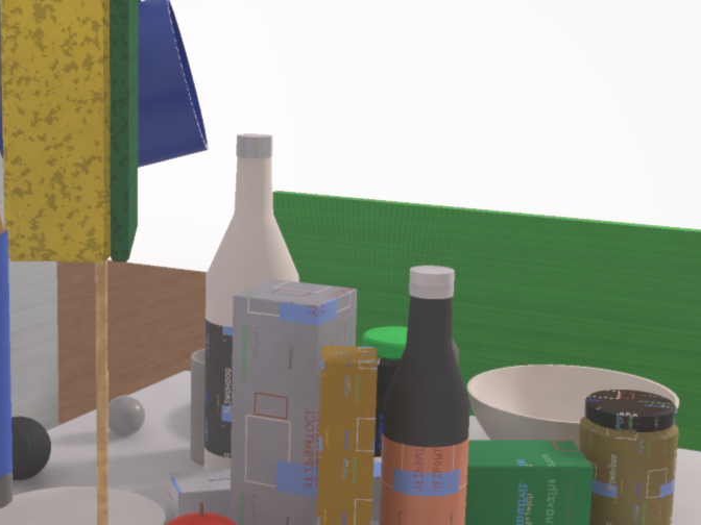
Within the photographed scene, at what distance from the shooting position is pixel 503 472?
1.00m

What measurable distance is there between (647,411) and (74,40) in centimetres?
71.5

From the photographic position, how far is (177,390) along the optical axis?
4.713 ft

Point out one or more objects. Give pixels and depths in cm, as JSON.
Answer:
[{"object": "jar", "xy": [630, 456], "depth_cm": 103.8}, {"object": "bottle", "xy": [426, 414], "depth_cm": 90.9}, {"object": "ball", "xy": [125, 416], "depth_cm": 126.1}]

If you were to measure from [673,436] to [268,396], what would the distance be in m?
0.33

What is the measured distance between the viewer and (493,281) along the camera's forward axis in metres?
1.58

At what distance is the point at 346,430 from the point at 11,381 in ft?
2.43

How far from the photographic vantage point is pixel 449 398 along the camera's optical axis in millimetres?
914

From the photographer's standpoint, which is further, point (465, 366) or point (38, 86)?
point (465, 366)

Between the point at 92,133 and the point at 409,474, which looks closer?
the point at 92,133

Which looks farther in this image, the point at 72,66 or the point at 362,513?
the point at 362,513

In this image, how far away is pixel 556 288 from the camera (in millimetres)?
1548

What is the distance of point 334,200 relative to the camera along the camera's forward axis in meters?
1.65

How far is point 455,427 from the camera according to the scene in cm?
91.7

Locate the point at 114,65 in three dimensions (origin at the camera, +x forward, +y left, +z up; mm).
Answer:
(429, 75, 63)

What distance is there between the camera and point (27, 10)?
0.42 metres

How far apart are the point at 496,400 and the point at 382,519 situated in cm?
36.7

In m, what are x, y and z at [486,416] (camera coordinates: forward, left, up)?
(1.190, -0.119, -0.135)
